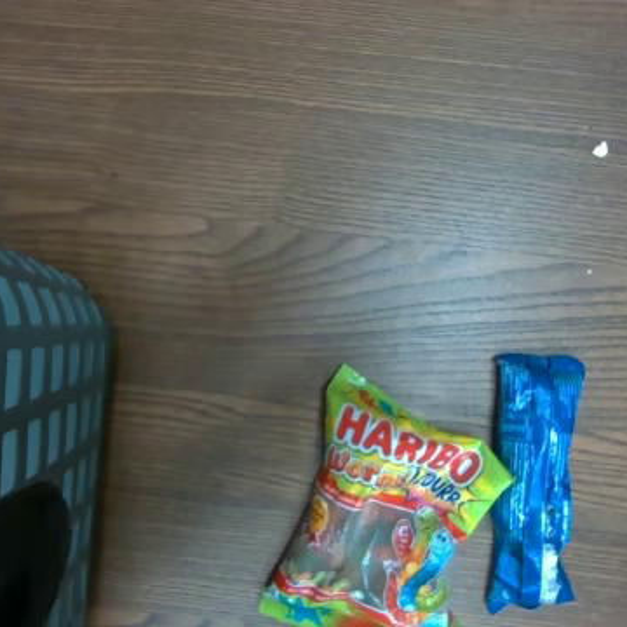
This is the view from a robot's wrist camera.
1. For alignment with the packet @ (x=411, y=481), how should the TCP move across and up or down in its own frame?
Move 3.6 centimeters right and 19.3 centimeters down.
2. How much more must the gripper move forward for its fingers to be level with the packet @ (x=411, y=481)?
About 21.9 centimeters.
